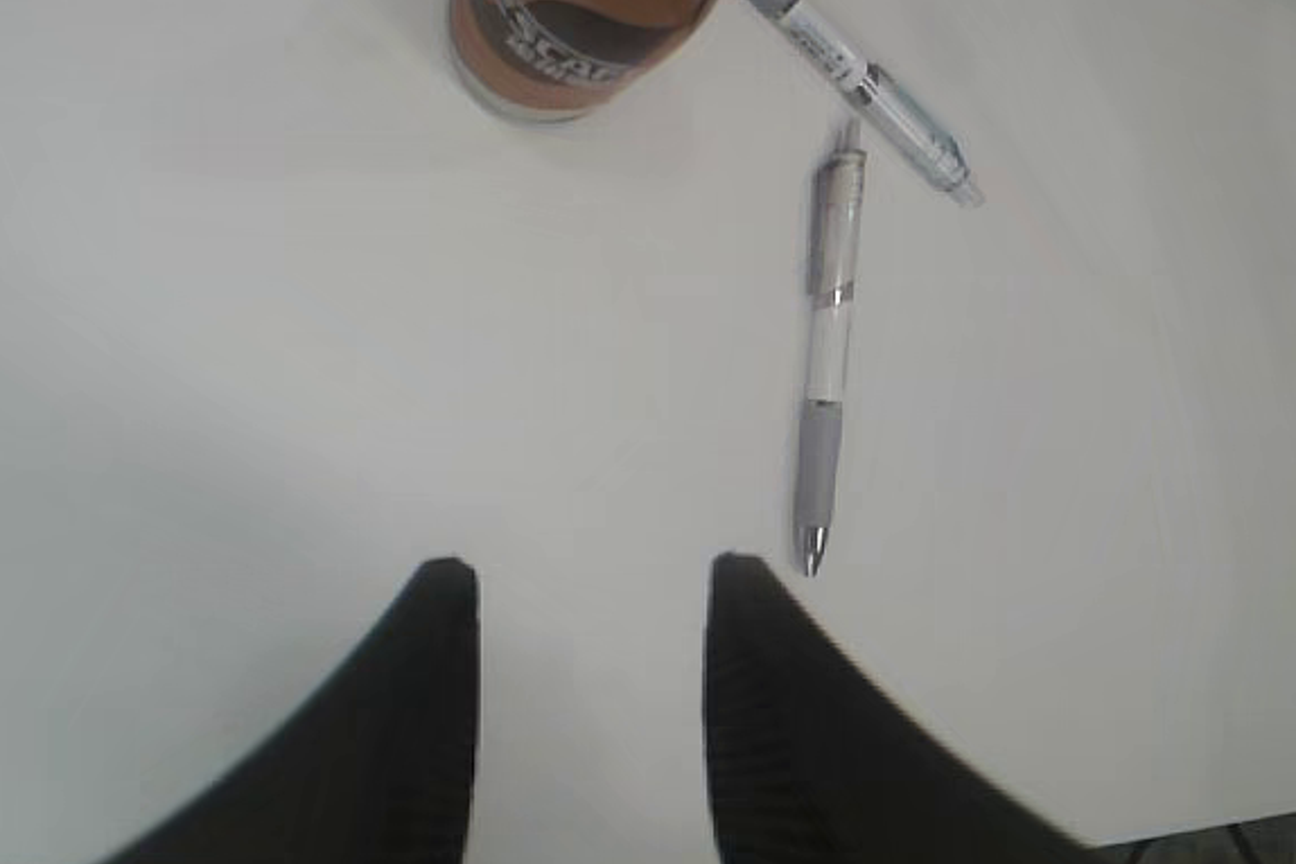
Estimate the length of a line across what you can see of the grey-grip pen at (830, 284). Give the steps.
Actual size ≈ 14.9 cm
Opposite edges: (805, 571), (844, 126)
Apparent size = sqrt((844 - 805)^2 + (571 - 126)^2) = 447 px
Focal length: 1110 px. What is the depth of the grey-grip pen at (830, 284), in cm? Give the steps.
Distance = focal length * actual size / apparent size = 1110 * 14.9 / 447 = 37.0 cm
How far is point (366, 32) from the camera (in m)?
0.324
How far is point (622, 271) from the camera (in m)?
0.346
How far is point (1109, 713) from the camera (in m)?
0.397
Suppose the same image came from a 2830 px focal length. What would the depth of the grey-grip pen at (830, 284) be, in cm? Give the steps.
Distance = focal length * actual size / apparent size = 2830 * 14.9 / 447 = 94.3 cm
